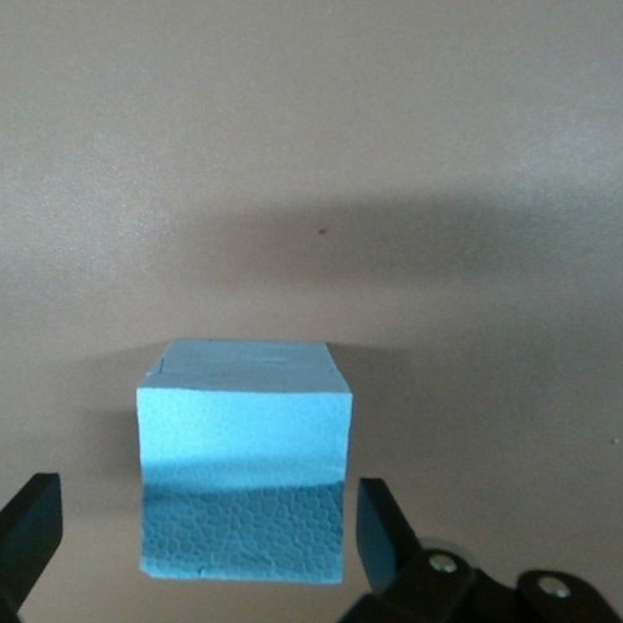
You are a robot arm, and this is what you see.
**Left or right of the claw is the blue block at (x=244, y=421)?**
Should be right.

